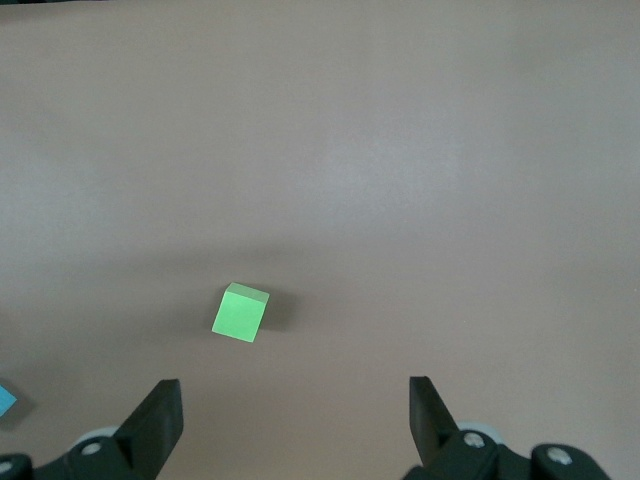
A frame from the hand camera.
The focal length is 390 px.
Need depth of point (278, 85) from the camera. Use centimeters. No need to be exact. 56 centimetres or so.
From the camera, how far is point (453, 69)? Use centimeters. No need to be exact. Point (453, 69) sits about 56 centimetres away.
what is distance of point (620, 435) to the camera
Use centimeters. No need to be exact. 62 centimetres from the camera.
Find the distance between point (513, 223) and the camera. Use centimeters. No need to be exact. 59 centimetres or so.
